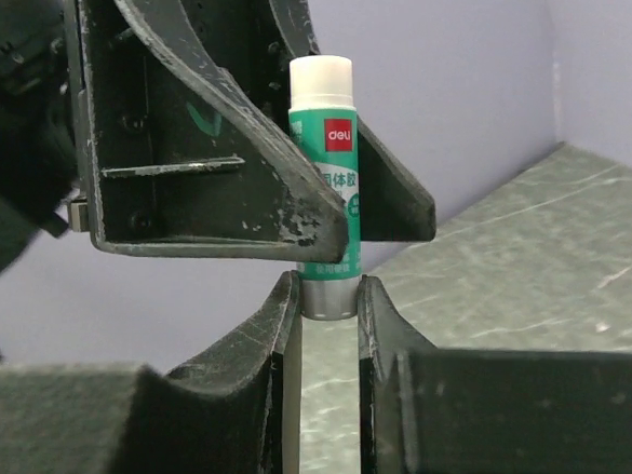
### How far does the surface at 381,344 lie from the point of view of this shot?
8.7 cm

### What depth does the camera see the surface at 95,45 at?
14.1 cm

### Camera-to-surface at 135,125 range?
14.8 cm

